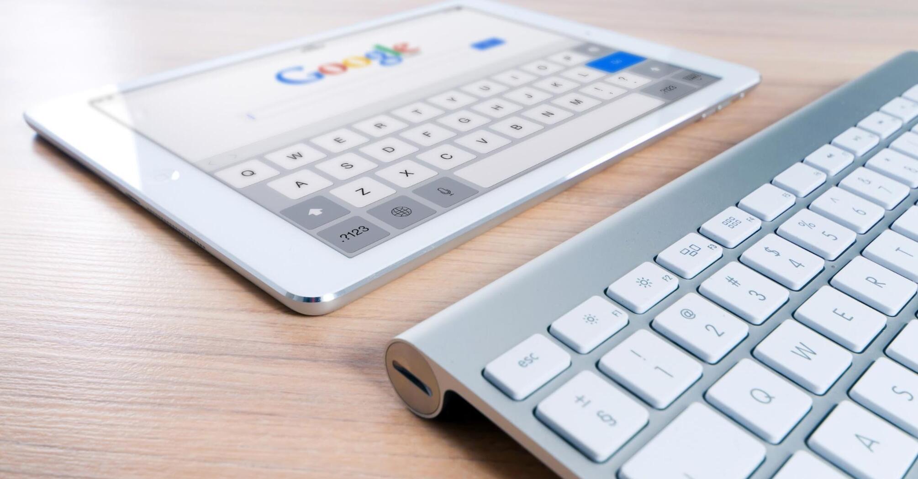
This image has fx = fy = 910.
In this image, the depth of the tablet screen at pixel (x=396, y=117) is roughly 29.4 cm.
As for the keyboard keycap at pixel (x=592, y=416) and the spot at pixel (x=710, y=223), the farther away is the spot at pixel (x=710, y=223).
The brightness icon key at pixel (x=643, y=287) sits 21.0 cm from the camera.
The blue search key at pixel (x=615, y=61) is at a depth of 33.8 cm.
Looking through the camera, the spot at pixel (x=806, y=393) is about 19.1 cm away.
Measured point to point, the brightness icon key at pixel (x=643, y=287) and the blue search key at pixel (x=615, y=61) are 15.0 cm apart.
Seen from the camera, the spot at pixel (x=237, y=411) lies at a depth of 20.4 cm.
From where the picture was taken, the spot at pixel (x=234, y=349) is about 21.9 cm away.
